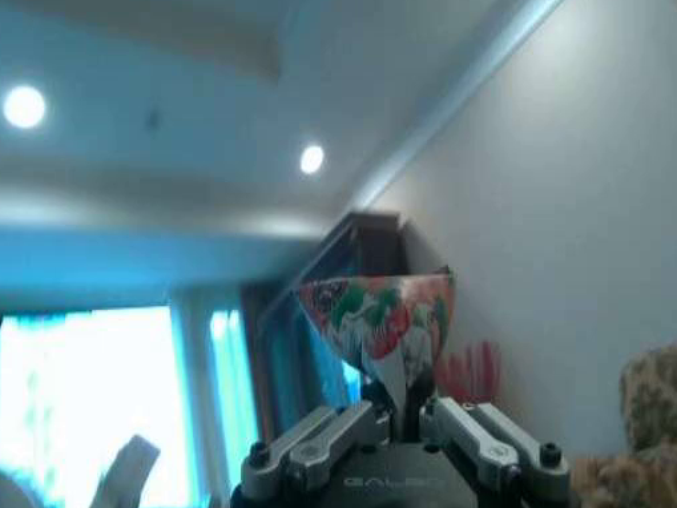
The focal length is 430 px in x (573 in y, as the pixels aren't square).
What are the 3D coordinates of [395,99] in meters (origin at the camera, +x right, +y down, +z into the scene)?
(0.380, -0.770, 2.850)

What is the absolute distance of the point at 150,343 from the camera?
4.057m

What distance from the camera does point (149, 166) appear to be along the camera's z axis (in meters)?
2.846

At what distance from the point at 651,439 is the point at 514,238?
1.027 meters

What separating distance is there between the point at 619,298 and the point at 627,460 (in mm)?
805

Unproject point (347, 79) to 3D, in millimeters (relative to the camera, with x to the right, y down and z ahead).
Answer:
(58, -794, 2622)

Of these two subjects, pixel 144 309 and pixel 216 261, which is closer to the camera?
pixel 216 261

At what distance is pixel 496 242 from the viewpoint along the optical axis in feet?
7.919

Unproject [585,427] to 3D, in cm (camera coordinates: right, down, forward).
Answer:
(116.9, 61.6, 196.3)

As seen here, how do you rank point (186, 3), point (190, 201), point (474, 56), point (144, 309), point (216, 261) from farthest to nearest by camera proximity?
point (144, 309) → point (216, 261) → point (190, 201) → point (474, 56) → point (186, 3)

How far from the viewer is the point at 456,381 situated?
8.058 ft

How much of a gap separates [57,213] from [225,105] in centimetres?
109.7

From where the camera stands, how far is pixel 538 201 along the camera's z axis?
7.245 ft

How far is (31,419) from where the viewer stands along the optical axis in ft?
11.449

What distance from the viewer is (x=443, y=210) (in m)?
2.752

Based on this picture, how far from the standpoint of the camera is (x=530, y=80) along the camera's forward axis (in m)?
2.267

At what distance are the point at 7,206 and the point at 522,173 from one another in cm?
284.0

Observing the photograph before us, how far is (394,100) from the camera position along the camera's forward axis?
286.3cm

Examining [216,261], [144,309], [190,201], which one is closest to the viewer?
[190,201]

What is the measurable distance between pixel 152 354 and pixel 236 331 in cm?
74.4

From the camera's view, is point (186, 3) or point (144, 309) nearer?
point (186, 3)

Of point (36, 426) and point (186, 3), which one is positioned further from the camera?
point (36, 426)

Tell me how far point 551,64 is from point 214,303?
3.260 meters
